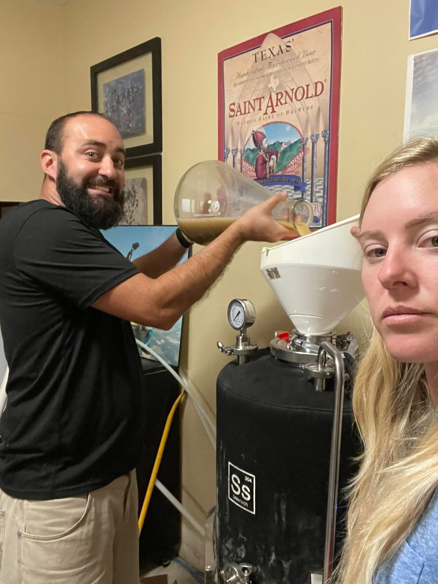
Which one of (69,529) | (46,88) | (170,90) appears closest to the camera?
(69,529)

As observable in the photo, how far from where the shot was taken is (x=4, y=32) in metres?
2.22

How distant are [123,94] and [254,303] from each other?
1.14 meters

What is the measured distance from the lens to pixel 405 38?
3.64 ft

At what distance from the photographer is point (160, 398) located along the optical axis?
1804 millimetres

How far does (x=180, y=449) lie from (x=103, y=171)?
46.7 inches

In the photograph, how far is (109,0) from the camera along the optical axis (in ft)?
6.69

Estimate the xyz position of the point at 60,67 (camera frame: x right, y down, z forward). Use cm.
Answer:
(-85, -120, 243)

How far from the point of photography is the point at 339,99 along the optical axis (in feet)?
4.15

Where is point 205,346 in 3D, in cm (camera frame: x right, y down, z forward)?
(-5, 21, 176)

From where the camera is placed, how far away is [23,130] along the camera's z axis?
235cm

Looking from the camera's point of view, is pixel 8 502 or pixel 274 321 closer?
pixel 8 502

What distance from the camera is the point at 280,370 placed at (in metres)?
1.04

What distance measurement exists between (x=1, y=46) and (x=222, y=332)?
1.81 metres

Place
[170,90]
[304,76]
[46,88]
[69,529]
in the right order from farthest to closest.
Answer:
[46,88] > [170,90] > [304,76] > [69,529]

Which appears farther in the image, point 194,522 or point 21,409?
point 194,522

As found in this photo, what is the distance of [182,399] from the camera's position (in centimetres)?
187

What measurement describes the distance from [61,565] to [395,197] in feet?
3.72

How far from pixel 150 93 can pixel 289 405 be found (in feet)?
4.87

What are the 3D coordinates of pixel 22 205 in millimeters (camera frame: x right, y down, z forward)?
(-511, -226, 1178)

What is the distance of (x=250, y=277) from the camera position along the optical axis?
1566mm

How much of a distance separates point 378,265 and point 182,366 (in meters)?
1.35

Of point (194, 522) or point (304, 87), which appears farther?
point (194, 522)
